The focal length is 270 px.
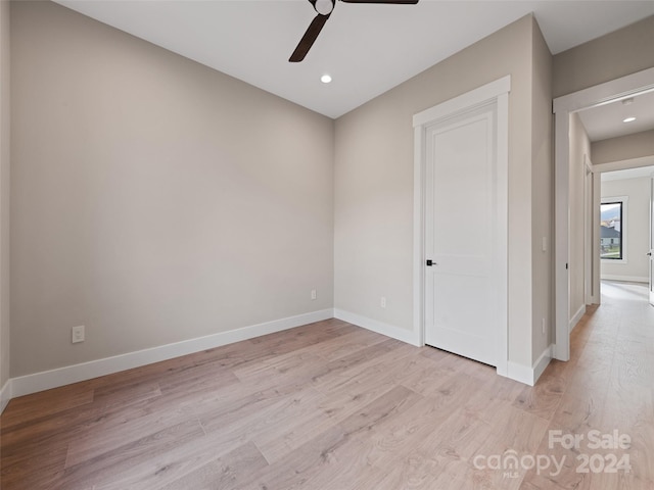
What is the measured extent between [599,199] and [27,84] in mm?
7618

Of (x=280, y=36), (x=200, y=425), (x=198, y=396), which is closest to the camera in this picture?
(x=200, y=425)

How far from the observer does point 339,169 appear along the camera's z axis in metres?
3.84

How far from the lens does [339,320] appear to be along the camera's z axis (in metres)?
3.80

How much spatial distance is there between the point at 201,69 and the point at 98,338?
2.69 meters

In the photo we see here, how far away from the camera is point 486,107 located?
2355 mm

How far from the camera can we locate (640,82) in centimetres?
207

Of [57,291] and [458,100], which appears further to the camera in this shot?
[458,100]

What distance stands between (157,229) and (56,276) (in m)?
0.76

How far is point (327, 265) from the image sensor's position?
12.7 ft

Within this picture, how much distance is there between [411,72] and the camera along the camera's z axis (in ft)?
9.25

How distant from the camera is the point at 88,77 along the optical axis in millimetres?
2141

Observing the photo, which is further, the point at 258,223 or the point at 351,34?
the point at 258,223

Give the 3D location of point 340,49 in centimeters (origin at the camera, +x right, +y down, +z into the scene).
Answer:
(13, -183, 249)

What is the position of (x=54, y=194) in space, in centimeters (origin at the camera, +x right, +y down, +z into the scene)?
(-207, -39, 202)

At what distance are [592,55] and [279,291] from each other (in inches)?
150

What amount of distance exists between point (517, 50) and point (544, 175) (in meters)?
1.03

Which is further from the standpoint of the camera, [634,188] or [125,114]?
[634,188]

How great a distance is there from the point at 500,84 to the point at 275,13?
191 centimetres

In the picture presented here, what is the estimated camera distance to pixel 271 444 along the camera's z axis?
4.91ft

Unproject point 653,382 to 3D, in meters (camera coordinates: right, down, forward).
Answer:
(2.56, 1.08, 2.08)

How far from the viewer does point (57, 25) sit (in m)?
2.03

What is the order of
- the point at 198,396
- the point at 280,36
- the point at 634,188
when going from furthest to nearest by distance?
the point at 634,188, the point at 280,36, the point at 198,396
